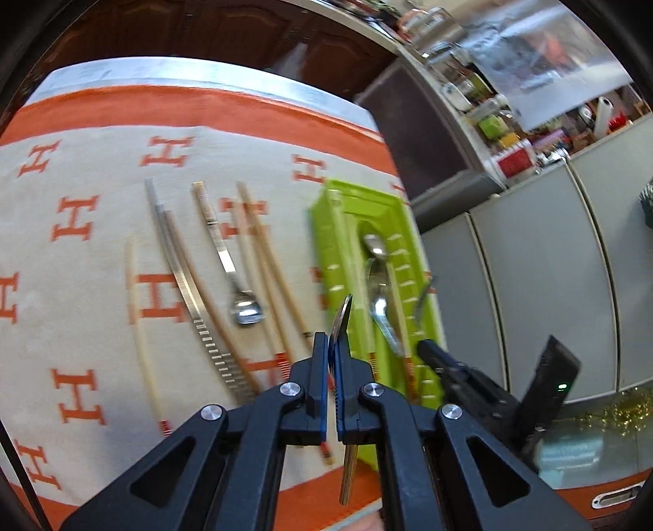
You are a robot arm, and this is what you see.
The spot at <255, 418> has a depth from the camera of 64mm.
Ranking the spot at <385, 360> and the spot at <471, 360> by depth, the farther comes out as the spot at <471, 360>.
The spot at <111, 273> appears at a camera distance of 145mm.
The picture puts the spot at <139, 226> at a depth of 168mm.
